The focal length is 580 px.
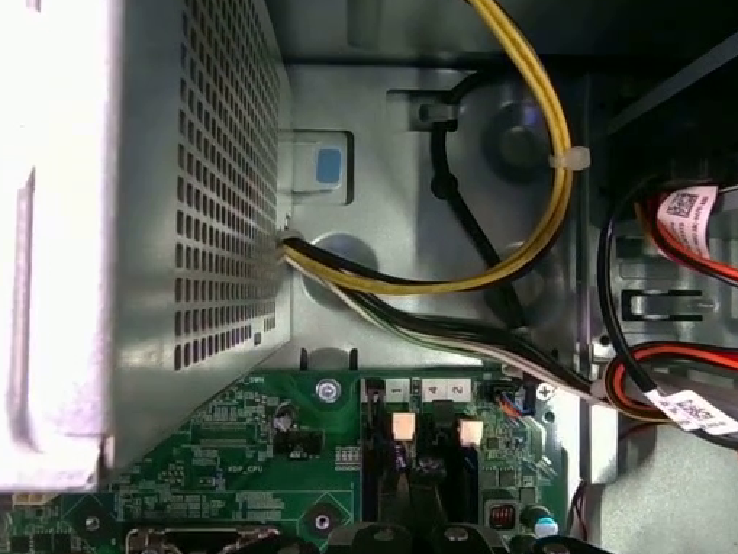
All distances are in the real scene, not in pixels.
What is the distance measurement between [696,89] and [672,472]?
0.456 ft

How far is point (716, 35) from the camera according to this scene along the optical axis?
0.550 feet

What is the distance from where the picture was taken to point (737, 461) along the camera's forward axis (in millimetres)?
211

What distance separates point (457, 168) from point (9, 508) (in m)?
0.189

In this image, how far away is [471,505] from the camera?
0.183m

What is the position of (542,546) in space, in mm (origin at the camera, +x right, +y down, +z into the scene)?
(32, 50, 107)

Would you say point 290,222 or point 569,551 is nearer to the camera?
point 569,551

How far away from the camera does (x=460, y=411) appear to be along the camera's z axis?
0.193 meters

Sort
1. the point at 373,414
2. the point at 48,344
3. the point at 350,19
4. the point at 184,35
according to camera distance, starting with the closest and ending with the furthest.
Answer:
1. the point at 48,344
2. the point at 184,35
3. the point at 350,19
4. the point at 373,414

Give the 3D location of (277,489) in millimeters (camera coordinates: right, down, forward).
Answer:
(-30, 70, 191)

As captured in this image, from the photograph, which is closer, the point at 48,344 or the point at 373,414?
the point at 48,344

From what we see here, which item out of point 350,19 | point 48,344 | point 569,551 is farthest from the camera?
point 350,19

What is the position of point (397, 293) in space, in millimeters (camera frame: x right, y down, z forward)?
(8, 5, 164)

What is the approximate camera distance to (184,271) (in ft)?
0.242

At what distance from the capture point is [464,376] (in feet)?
0.640

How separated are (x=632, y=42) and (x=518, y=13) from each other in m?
0.043

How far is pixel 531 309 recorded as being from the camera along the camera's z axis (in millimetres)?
205

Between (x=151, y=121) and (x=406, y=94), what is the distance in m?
0.158

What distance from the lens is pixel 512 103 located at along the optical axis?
0.678 feet

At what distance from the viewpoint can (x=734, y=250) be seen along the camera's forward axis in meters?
0.203

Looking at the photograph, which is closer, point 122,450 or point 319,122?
point 122,450

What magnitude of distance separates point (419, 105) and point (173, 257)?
0.156 metres

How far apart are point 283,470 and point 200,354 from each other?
121mm
